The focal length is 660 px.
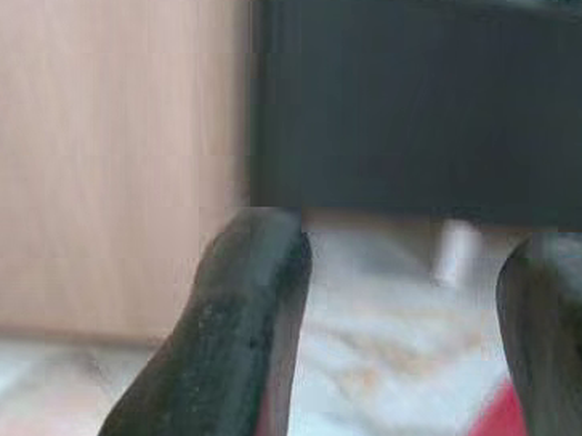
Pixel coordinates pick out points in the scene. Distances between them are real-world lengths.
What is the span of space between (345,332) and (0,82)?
638mm

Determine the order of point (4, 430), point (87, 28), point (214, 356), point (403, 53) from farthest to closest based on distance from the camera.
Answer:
point (4, 430), point (403, 53), point (87, 28), point (214, 356)

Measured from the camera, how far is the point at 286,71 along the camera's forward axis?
839mm

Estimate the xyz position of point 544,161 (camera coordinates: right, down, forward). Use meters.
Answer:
(0.353, -0.080, 0.882)

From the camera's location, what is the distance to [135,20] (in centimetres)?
62.6

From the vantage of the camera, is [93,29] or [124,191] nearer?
[93,29]

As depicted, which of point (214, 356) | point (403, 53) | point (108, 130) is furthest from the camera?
point (403, 53)

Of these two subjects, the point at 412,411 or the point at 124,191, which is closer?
the point at 124,191

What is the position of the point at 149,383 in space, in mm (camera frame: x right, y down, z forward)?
(-14, 16, 65)

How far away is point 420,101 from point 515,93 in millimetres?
124

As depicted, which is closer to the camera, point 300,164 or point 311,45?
point 311,45

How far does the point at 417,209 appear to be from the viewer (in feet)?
3.116

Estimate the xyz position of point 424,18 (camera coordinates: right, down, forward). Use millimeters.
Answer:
(162, -244, 787)

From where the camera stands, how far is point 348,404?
968 mm

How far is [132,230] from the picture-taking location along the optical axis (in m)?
0.794

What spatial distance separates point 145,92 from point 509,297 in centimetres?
61.7

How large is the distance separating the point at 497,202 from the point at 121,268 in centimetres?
52.7

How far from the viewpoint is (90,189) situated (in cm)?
76.1

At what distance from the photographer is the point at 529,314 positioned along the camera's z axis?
0.090 m

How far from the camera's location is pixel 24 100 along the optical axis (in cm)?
69.2

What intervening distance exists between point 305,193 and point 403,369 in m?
0.329

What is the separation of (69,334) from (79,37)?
0.450 m

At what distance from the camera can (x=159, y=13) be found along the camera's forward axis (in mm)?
620
